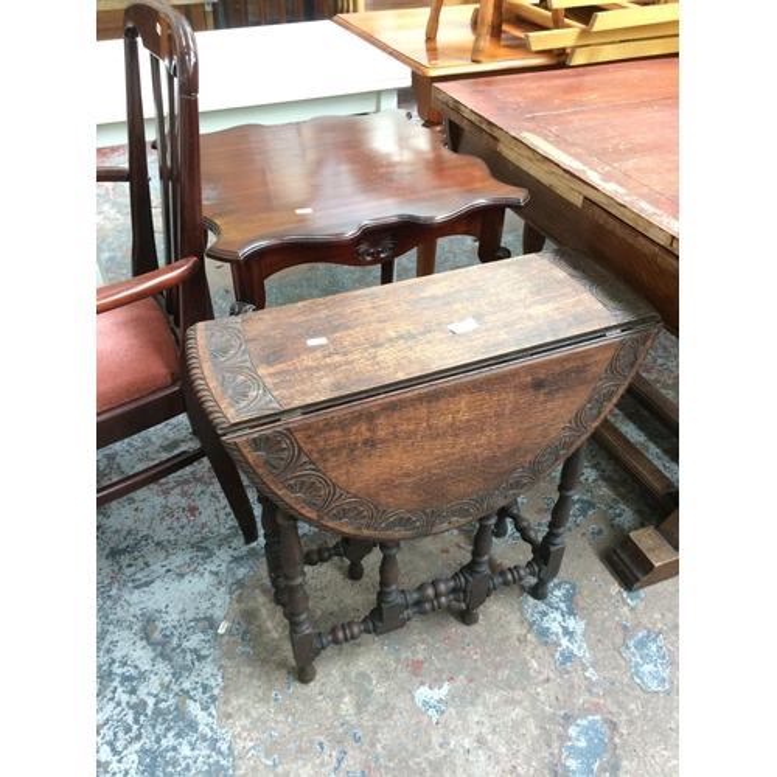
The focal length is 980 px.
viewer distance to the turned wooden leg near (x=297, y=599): 1.77m
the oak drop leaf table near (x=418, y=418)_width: 0.72m
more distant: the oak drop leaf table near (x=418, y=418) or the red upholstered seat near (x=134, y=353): the red upholstered seat
